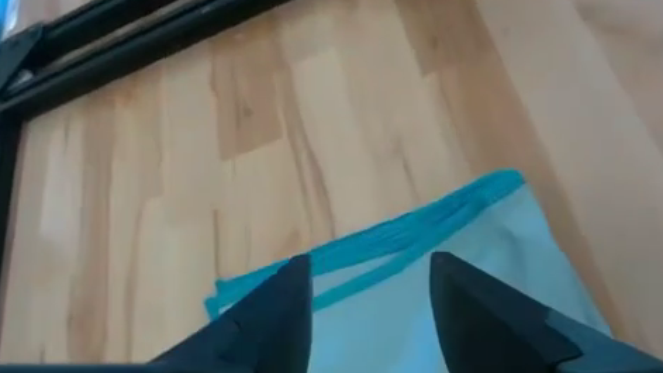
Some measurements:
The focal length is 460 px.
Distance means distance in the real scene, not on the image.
Between the spot at <541, 7> and the spot at <185, 99>, the distance is 23 cm.
The depth of the spot at <68, 89> is 36 cm.
The spot at <649, 255> is at a depth of 19 cm.
Along the camera's viewing axis, the spot at <541, 7> is 25 cm out.
The camera sees the spot at <185, 99> at a depth of 32 cm.
The distance from the camera to the spot at <3, 151> is 35 cm.
The distance from the camera to the spot at <558, 57> is 24 cm.
The camera sees the spot at <262, 338> at a depth of 7 cm.
